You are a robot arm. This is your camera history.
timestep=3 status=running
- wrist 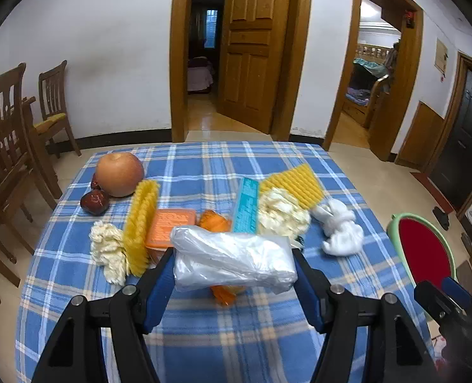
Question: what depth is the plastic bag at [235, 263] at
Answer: about 9.1 centimeters

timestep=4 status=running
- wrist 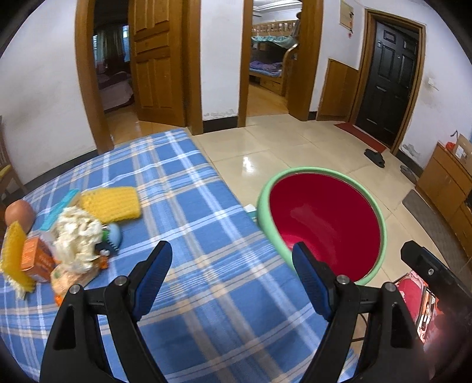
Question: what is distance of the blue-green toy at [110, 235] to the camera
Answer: about 17.5 centimeters

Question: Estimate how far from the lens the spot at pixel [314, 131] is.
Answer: about 182.5 centimeters

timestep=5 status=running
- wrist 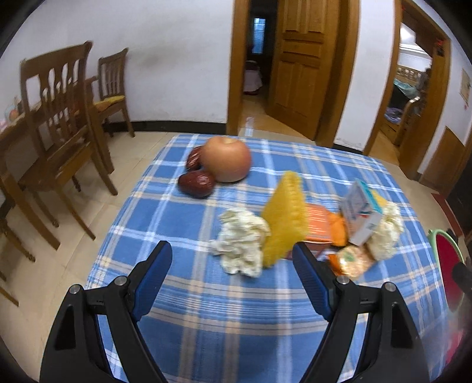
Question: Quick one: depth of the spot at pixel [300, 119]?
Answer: about 173.6 centimeters

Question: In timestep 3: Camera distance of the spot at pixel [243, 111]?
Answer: about 193.7 centimeters

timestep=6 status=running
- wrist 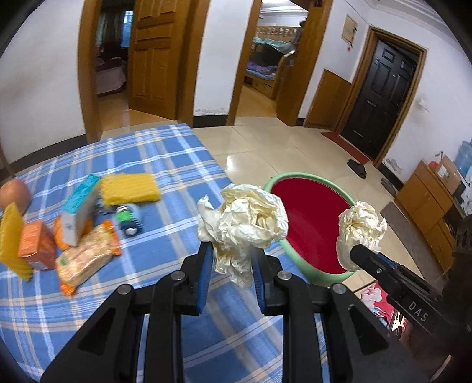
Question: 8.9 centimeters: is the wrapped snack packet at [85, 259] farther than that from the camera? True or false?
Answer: true

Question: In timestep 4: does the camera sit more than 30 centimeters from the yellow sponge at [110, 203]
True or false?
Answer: false

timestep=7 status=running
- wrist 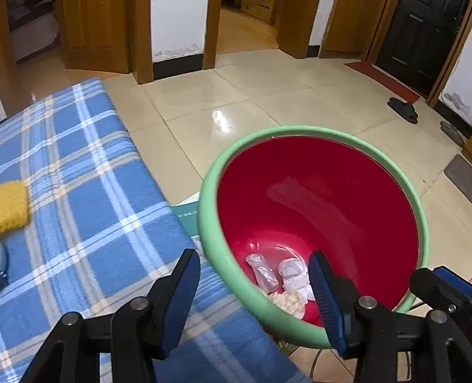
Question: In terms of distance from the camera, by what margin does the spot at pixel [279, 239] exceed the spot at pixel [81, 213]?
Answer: about 27.2 centimeters

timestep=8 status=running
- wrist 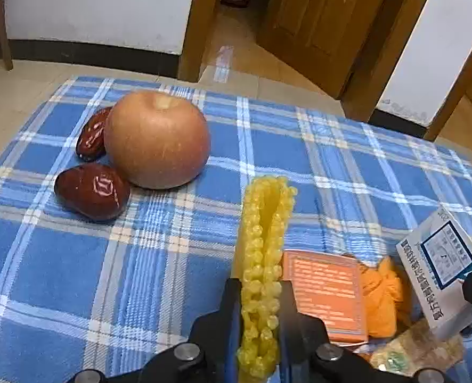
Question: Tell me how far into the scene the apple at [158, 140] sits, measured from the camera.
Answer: about 20.0 centimeters

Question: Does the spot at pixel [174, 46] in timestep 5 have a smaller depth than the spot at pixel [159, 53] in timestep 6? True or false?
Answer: true

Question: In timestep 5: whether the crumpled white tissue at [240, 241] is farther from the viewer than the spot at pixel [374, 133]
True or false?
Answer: false

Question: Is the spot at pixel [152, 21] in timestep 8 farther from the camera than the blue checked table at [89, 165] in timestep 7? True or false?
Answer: true

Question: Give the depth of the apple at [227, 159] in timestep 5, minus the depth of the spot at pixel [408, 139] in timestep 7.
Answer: -108.1 centimeters

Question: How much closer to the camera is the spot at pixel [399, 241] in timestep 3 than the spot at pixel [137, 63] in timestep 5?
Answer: 89.6 centimeters

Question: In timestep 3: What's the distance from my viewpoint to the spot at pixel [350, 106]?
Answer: about 313.1 centimeters

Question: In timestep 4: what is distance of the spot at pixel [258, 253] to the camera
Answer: about 19.1 centimeters

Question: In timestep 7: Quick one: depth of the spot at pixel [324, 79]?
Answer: about 170.8 centimeters

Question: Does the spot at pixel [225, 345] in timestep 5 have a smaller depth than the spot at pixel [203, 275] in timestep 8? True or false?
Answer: true

